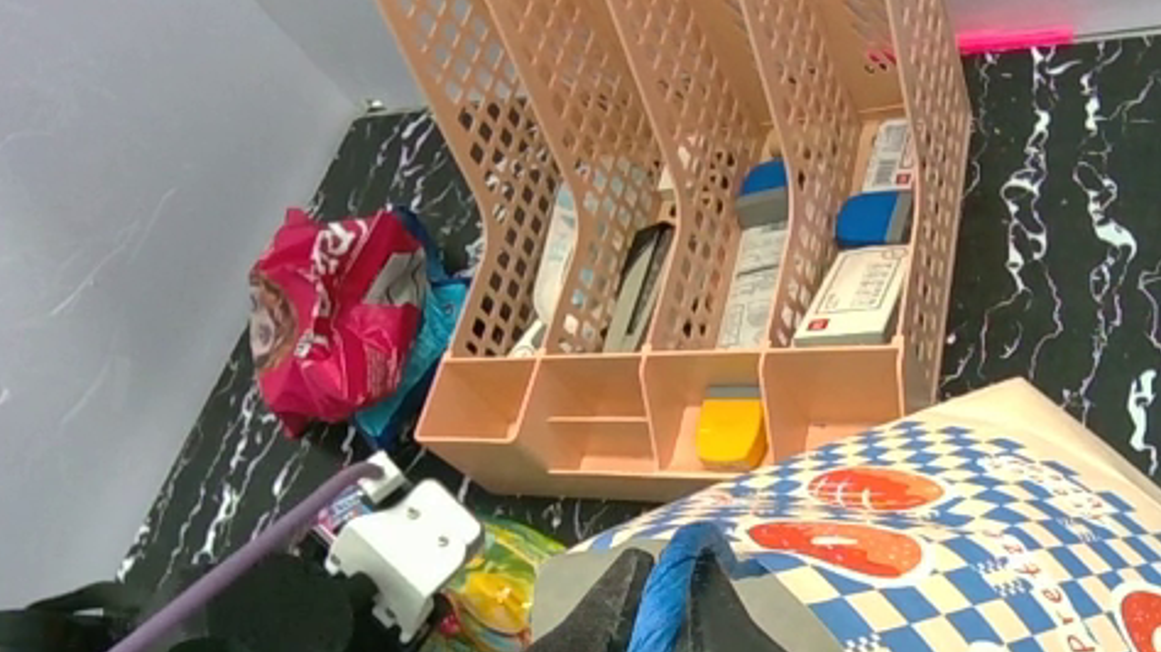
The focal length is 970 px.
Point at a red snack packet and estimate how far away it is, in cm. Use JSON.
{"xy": [336, 288], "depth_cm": 69.1}
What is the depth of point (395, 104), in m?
1.015
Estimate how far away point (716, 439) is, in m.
0.598
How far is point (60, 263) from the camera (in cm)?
80.9
